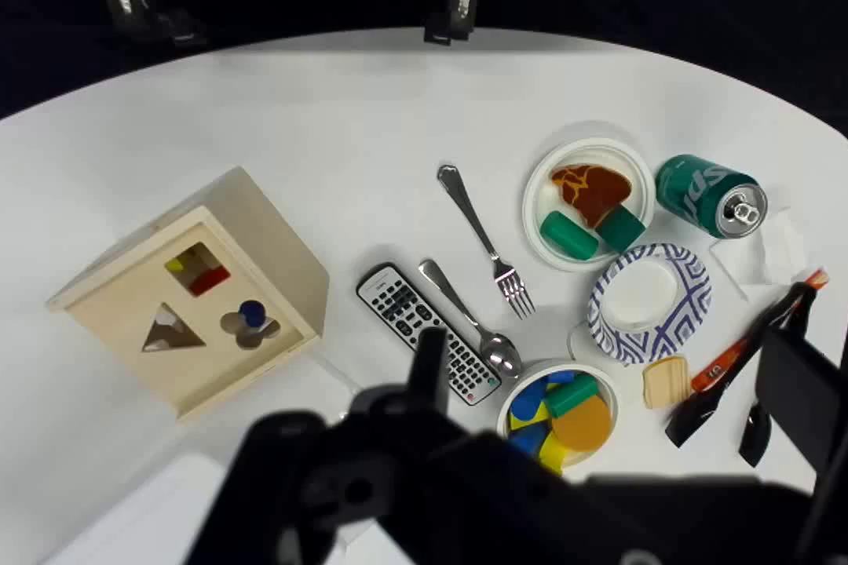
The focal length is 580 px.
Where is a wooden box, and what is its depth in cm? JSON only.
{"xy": [208, 306], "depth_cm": 46.3}
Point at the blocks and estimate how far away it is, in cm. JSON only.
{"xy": [572, 396], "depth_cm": 68.7}
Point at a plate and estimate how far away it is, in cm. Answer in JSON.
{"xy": [532, 205], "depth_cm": 61.4}
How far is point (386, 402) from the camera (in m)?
0.112
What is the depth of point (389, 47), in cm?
53.3
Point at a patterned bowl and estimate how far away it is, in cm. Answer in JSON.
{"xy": [687, 271], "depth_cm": 68.5}
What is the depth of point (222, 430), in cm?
65.3
